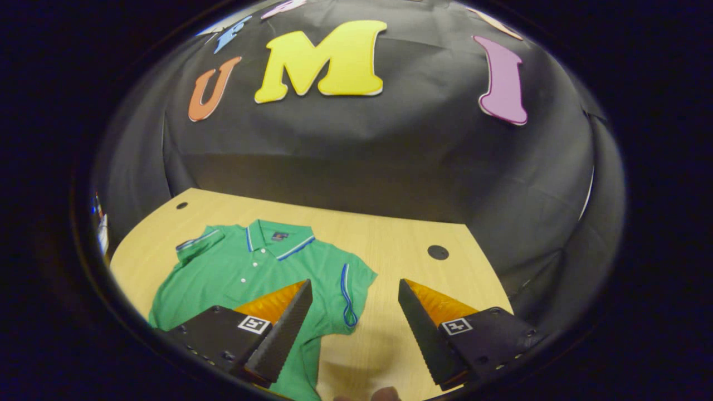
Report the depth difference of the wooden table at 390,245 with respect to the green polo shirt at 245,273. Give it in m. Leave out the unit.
0.136
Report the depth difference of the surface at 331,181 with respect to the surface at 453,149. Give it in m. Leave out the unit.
0.114
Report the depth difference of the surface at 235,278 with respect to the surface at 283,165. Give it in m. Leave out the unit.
-0.193
